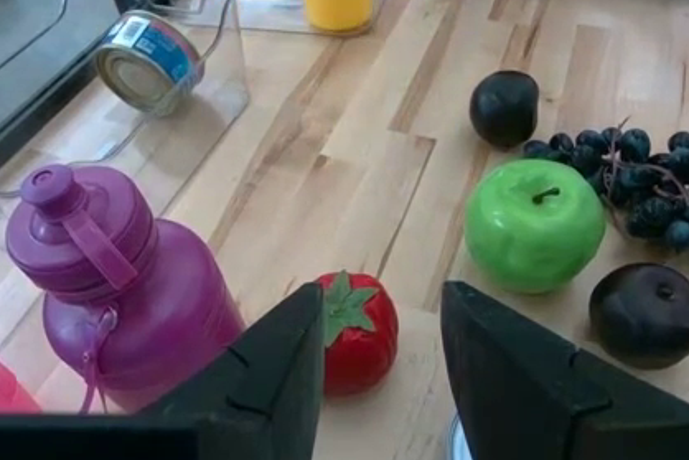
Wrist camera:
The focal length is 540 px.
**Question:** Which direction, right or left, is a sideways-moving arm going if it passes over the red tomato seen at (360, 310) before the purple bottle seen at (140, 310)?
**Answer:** left

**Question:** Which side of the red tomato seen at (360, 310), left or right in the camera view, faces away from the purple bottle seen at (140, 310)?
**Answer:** right

